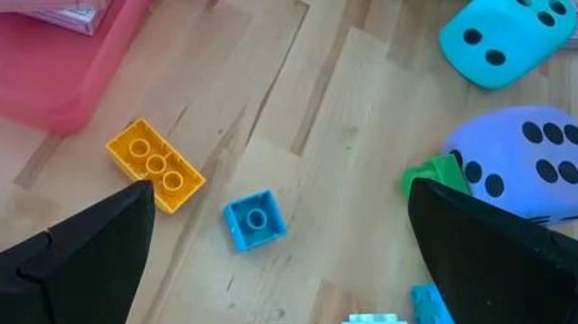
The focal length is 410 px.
**To find the yellow brick at (x=156, y=163) in the image after spotting the small blue brick at (x=255, y=222), should I look right or left?**
left

**Which way would a fan aimed from the yellow brick at (x=156, y=163) at the small blue brick at (x=255, y=222) push the air, left or right as seen by the camera?**
right

**Cutting away the image from the bottom up, is the small blue brick at (x=255, y=222) gone before the yellow brick at (x=156, y=163)?**
yes

